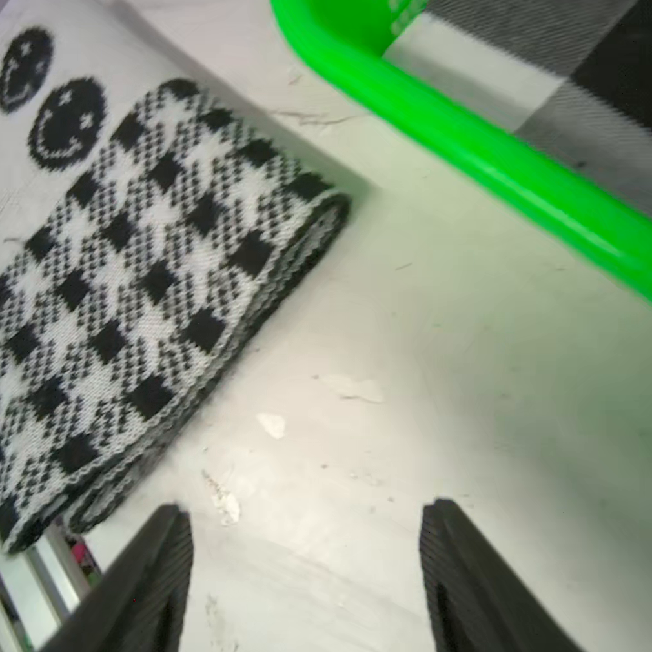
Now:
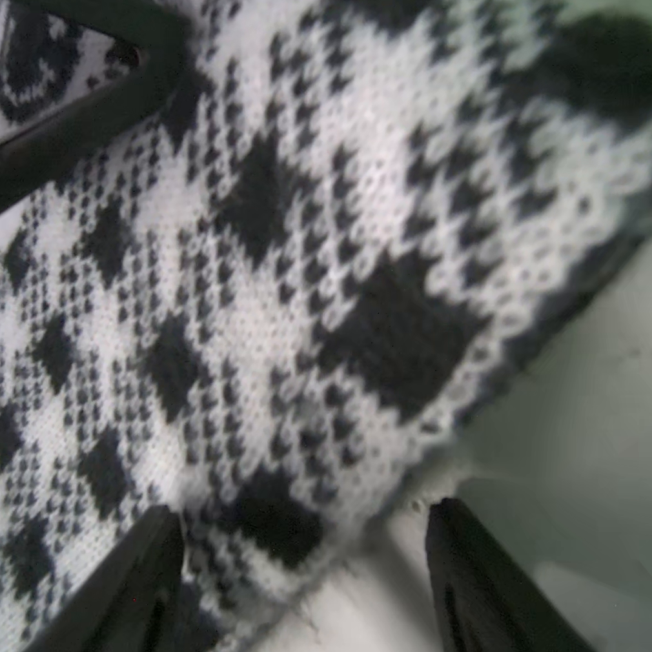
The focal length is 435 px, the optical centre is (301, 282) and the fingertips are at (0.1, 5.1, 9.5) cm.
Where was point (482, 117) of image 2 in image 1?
[277, 195]
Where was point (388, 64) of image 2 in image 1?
[253, 176]
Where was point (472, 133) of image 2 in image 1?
[274, 199]
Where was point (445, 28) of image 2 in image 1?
[271, 168]
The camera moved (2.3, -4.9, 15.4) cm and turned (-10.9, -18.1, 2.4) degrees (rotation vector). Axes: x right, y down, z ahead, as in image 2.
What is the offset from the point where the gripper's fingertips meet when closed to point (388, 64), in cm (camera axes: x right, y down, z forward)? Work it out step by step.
Match in image 1: (253, 176)
Lens distortion: small, but non-square pixels can throw off triangulation
Estimated depth ≈ 8.6 cm
Right of the camera ≈ 1.7 cm
Down from the camera ≈ -4.0 cm
From the fingertips = (right, down, depth) − fingertips = (1.7, -4.0, 8.6) − (0.1, 5.1, 9.5) = (1.6, -9.1, -0.9) cm
Is that point where the fingertips would close? no
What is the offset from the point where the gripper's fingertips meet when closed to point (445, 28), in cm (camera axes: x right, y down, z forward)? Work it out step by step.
Match in image 1: (271, 168)
Lens distortion: small, but non-square pixels can throw off triangulation
Estimated depth ≈ 8.2 cm
Right of the camera ≈ 2.7 cm
Down from the camera ≈ -4.5 cm
From the fingertips = (right, down, depth) − fingertips = (2.7, -4.5, 8.2) − (0.1, 5.1, 9.5) = (2.6, -9.6, -1.3) cm
Is that point where the fingertips would close? no
